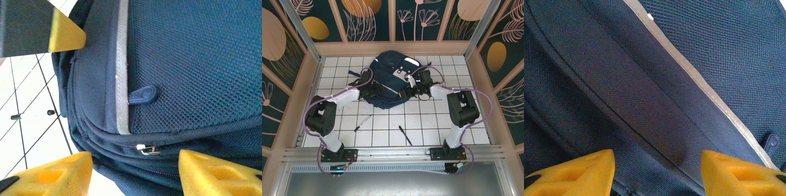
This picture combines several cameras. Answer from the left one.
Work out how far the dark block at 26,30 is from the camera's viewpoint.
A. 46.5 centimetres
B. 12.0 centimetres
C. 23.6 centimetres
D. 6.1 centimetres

B. 12.0 centimetres

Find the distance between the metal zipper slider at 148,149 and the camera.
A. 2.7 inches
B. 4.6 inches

B. 4.6 inches

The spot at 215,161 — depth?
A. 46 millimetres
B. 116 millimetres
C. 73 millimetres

C. 73 millimetres

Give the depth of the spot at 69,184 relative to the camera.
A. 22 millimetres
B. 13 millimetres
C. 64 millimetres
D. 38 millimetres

C. 64 millimetres

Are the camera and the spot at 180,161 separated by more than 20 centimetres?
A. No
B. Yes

A. No

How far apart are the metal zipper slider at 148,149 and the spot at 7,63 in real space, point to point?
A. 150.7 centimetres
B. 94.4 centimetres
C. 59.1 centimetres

C. 59.1 centimetres

